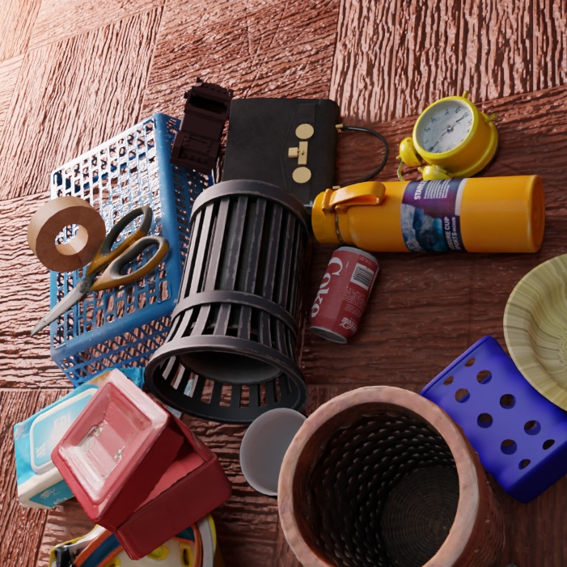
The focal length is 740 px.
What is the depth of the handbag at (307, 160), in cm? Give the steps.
Opposite edges: (224, 153), (388, 153)
True size across the line of sight ≈ 20.2 cm
Apparent size = 388 − 224 = 164 px
Depth = focal length × true size / apparent size = 740 × 20.2 / 164 = 91.1 cm
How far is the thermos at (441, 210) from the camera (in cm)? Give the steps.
Opposite edges: (311, 214), (544, 214)
True size across the line of sight ≈ 24.4 cm
Apparent size = 544 − 311 = 233 px
Depth = focal length × true size / apparent size = 740 × 24.4 / 233 = 77.5 cm
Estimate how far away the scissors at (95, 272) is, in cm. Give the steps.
Opposite edges: (30, 335), (153, 213)
True size across the line of sight ≈ 21.3 cm
Apparent size = √((153 − 30)² + (335 − 213)²) = 173 px
Depth = focal length × true size / apparent size = 740 × 21.3 / 173 = 91.1 cm
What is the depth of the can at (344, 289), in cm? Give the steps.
Opposite edges: (360, 249), (327, 339)
True size across the line of sight ≈ 10.5 cm
Apparent size = √((360 − 327)² + (339 − 249)²) = 96 px
Depth = focal length × true size / apparent size = 740 × 10.5 / 96 = 80.9 cm
